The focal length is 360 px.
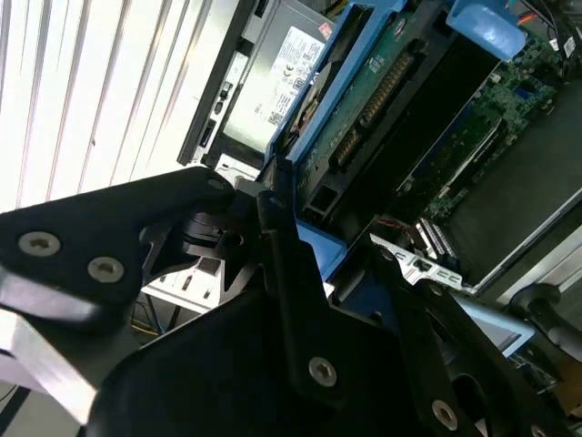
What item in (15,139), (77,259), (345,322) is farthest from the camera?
(15,139)

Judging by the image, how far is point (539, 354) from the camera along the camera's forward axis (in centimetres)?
188.8

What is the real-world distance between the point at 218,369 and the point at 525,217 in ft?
1.325

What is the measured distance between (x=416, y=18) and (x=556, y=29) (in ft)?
1.075

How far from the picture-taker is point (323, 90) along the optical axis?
0.566 feet

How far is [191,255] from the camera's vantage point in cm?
10.7

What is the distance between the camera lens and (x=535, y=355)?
186.2cm

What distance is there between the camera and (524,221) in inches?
14.60

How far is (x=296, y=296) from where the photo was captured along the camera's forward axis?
7.8cm

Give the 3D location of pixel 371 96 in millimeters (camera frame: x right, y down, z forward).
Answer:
(27, -39, 116)

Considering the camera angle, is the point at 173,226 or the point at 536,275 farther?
the point at 536,275

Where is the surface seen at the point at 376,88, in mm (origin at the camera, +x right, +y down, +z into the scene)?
(28, -41, 115)

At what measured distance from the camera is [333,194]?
12.8cm

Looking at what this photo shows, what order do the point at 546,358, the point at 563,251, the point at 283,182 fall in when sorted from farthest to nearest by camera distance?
1. the point at 546,358
2. the point at 563,251
3. the point at 283,182

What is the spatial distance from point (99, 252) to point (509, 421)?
3.79 inches

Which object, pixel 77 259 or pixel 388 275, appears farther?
pixel 388 275

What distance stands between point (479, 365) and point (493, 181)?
0.426 metres

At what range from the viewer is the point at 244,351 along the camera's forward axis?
69mm

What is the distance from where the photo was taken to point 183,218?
0.319 ft

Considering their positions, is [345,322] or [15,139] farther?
[15,139]

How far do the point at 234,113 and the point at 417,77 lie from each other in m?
0.218

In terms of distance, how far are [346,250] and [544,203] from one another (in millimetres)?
326

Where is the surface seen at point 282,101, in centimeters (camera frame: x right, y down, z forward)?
(-0.6, -9.5, 29.7)
